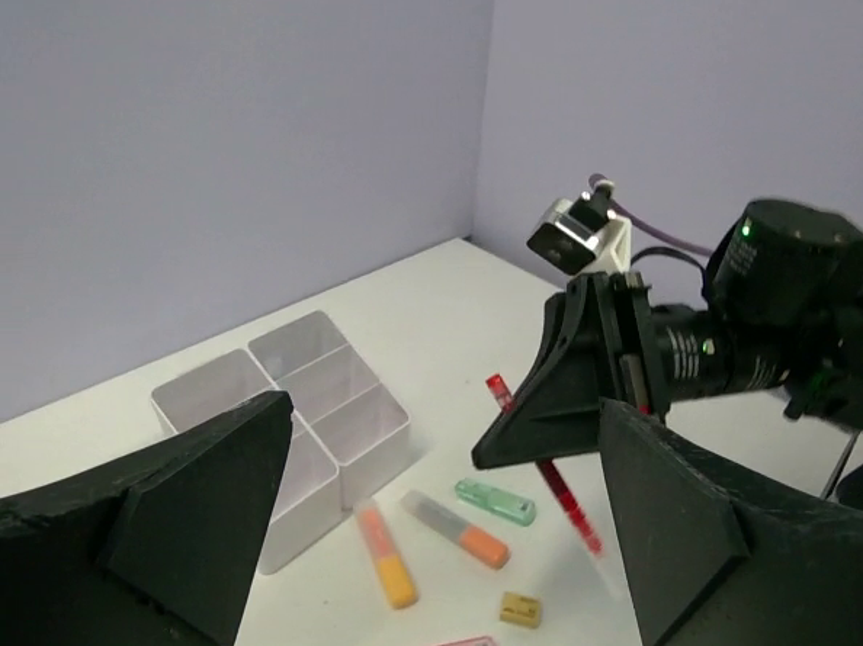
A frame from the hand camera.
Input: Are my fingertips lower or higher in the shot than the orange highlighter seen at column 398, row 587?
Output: Higher.
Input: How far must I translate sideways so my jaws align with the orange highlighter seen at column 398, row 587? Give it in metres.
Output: Left 0.052m.
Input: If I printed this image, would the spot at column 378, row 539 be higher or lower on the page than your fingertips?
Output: Lower.
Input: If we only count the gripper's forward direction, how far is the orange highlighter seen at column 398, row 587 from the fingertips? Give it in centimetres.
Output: 6.9cm.
